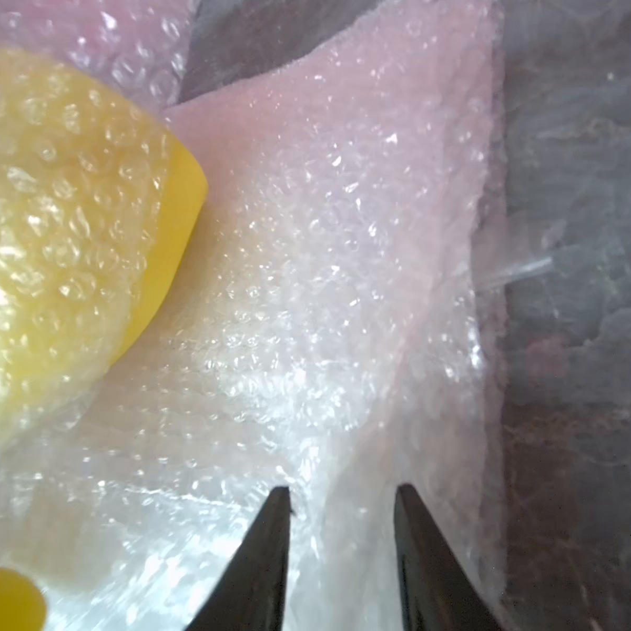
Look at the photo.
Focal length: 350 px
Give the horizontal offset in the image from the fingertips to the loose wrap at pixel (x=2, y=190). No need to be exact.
left 0.09 meters

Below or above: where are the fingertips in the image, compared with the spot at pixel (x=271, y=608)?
above

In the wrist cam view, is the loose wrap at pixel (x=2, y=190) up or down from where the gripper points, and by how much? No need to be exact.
up 0.07 meters

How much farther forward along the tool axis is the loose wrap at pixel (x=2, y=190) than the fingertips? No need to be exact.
about 0.04 meters

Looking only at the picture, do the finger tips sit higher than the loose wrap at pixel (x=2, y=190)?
no

